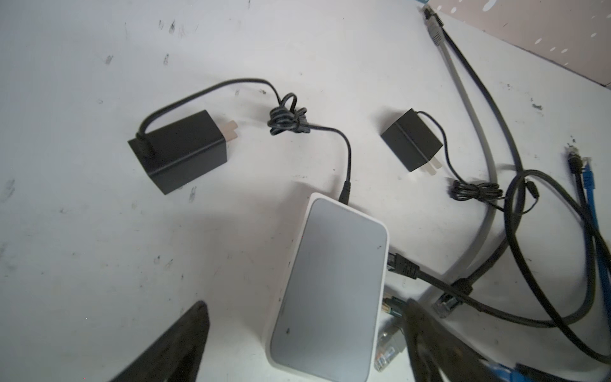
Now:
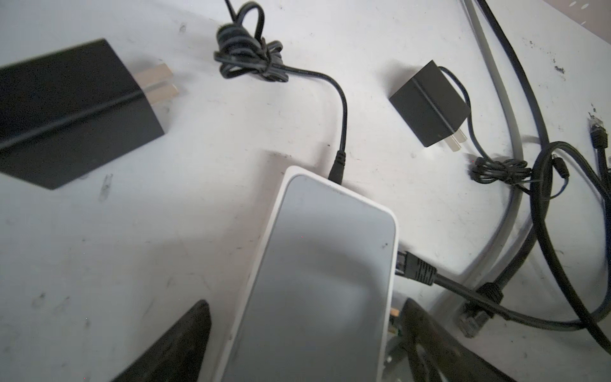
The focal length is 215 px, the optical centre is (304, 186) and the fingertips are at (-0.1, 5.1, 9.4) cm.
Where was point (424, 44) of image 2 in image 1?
[410, 92]
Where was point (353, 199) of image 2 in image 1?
[357, 215]
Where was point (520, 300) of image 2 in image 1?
[492, 296]
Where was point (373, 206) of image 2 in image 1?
[371, 220]
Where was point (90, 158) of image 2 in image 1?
[188, 176]
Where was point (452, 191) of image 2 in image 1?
[432, 206]
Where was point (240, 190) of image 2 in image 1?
[274, 200]
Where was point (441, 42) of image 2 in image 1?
[425, 90]
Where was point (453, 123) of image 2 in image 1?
[428, 155]
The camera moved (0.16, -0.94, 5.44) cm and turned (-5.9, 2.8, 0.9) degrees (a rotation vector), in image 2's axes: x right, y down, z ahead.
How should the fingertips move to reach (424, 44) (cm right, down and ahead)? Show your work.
Same point in image 1: (410, 92)
Lens distortion: small
Without the rotation = (410, 92) rotated by (5.9, -2.8, -0.9) degrees = (401, 65)
Parallax in x = 401 − 424 = -23 px
Pixels from centre = 401 − 304 = 97 px
Depth = (focal length × move right − pixels from centre × move ahead) ÷ parallax = (215 × 0.16 − 97 × 5.44) ÷ (-23) = (34.4 − 527.68) ÷ (-23) = -493.28 ÷ (-23) = 21.4 cm
Right of the camera ≈ 11.9 cm
Down from the camera ≈ -13.2 cm
Offset = (right, down, depth) − fingertips = (11.9, -13.2, 21.4) − (-0.1, 5.1, 9.4) = (12.0, -18.3, 12.0) cm
Is that point where the fingertips would close? no
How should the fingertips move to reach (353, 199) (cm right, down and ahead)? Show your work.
Same point in image 1: (357, 215)
Lens distortion: small
Without the rotation = (357, 215) rotated by (5.9, -2.8, -0.9) degrees = (346, 192)
Parallax in x = 346 − 353 = -7 px, too small to triangulate
Depth ≈ 11.4 cm
Right of the camera = (x − centre x) × depth ÷ focal length = (353 − 304) × 11.4 ÷ 215 = 2.6 cm
Down from the camera = (y − centre y) × depth ÷ focal length = (199 − 186) × 11.4 ÷ 215 = 0.7 cm
Offset = (right, down, depth) − fingertips = (2.6, 0.7, 11.4) − (-0.1, 5.1, 9.4) = (2.7, -4.4, 2.0) cm
Is that point where the fingertips would close? no
